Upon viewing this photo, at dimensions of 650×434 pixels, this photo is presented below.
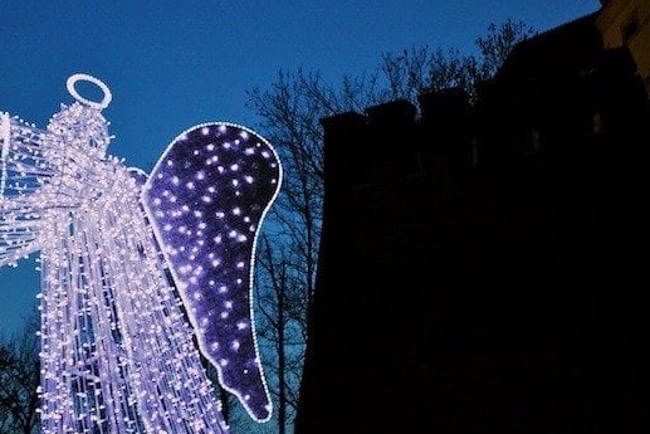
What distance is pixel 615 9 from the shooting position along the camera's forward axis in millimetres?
19744

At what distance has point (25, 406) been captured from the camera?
2072 cm

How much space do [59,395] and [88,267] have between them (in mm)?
1294

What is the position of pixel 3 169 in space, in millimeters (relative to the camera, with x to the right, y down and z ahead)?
(-3228, -475, 8769)

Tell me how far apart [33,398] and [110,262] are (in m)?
13.4

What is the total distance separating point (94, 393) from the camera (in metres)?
8.32

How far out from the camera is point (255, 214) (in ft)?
30.9

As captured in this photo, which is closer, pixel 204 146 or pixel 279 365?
pixel 204 146

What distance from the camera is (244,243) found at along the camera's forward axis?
30.5 feet

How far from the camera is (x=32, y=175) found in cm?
891

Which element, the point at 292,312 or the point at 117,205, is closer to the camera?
the point at 117,205

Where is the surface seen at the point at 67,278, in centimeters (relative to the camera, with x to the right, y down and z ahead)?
(-253, 61, 867)

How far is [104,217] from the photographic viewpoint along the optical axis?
8.92m

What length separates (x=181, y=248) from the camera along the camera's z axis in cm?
918

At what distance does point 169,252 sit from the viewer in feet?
30.0

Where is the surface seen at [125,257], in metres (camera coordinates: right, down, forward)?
(-1.99, 0.41, 8.86)

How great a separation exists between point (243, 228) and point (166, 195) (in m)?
0.87

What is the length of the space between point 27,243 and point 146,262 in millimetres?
1234

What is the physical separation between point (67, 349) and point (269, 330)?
34.5ft

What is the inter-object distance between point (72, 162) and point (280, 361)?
33.8 ft
